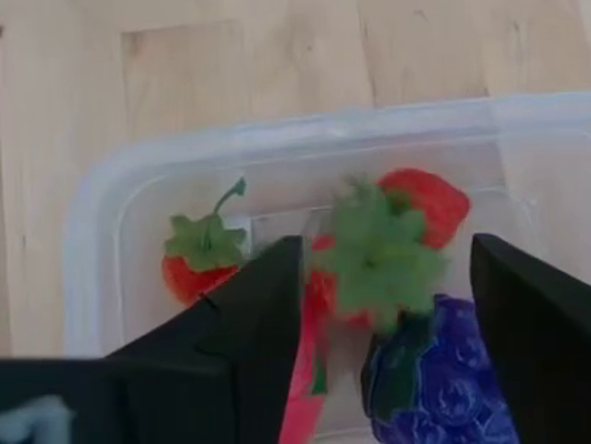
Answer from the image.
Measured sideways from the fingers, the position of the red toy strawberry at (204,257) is 0.054 m left.
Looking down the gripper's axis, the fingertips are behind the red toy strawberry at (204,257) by 0.046 m.
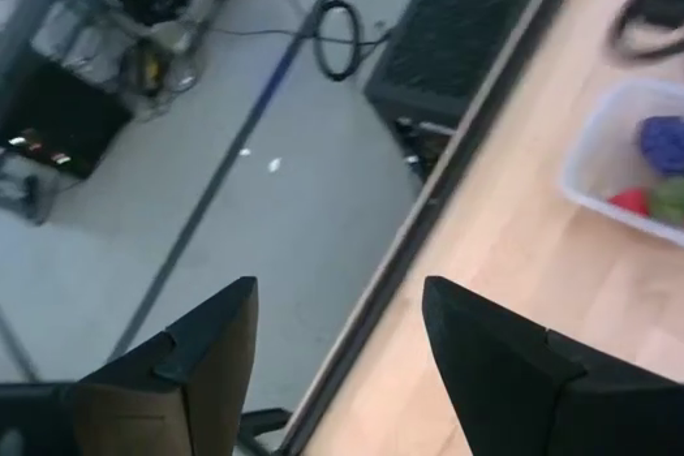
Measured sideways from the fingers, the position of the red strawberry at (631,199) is 0.269 m right.
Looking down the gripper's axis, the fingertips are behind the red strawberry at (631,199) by 0.249 m.
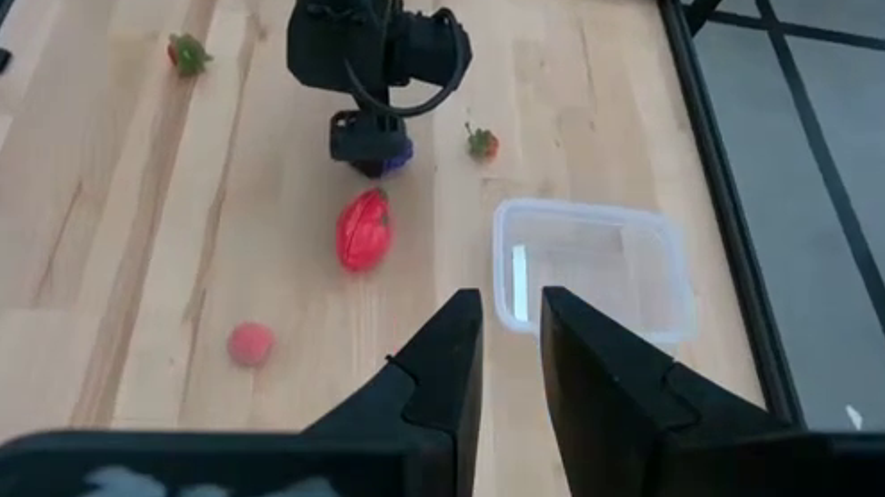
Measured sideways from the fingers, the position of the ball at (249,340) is 0.168 m left.
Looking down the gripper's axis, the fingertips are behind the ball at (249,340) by 0.286 m.
